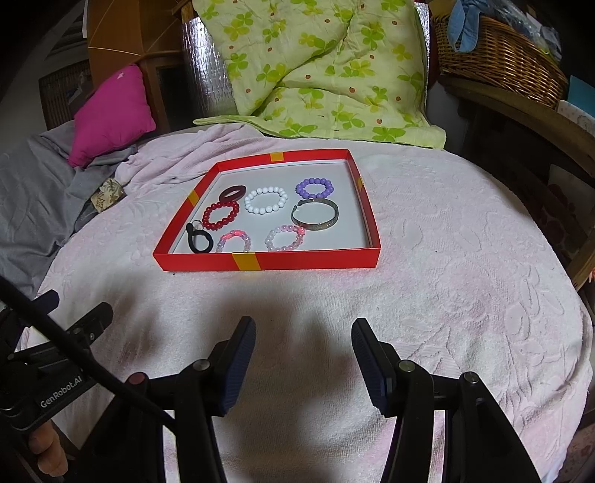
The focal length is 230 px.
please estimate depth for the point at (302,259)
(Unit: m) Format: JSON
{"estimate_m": 0.23}
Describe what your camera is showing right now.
Two dark gripper jaws point toward a shallow red box of beaded bracelets and bands on a white cloth, with cushions and a basket behind it.
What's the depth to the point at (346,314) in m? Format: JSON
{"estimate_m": 0.21}
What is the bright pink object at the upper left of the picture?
A pillow
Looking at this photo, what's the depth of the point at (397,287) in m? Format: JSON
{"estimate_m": 0.22}
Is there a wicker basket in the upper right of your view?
Yes, a wicker basket is in the upper right.
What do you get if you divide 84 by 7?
12
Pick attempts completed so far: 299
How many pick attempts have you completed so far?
I have completed 299 pick attempts so far.
